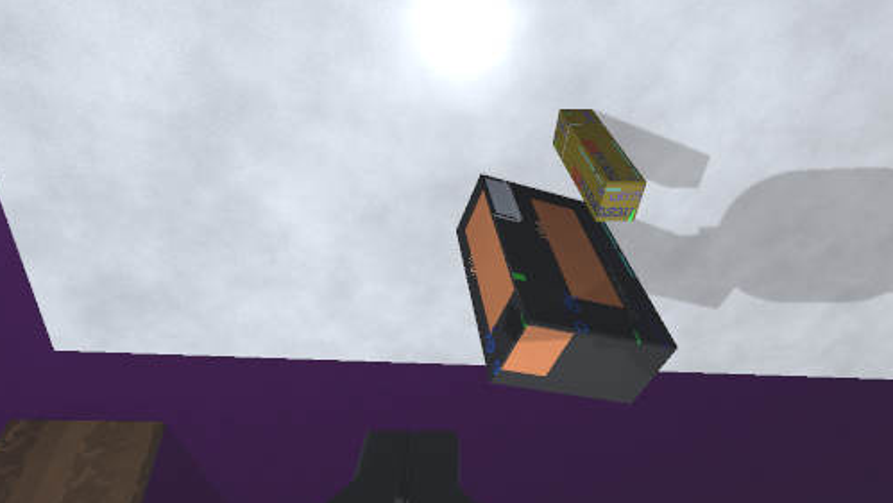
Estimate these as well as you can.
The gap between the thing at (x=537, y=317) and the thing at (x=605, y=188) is 2.3 centimeters.
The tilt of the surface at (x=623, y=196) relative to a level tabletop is 0°.
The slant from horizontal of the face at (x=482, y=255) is 90°.
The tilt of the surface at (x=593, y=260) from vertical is 0°.
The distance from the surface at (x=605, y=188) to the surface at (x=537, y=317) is 5.1 centimeters.
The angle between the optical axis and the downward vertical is 38°.
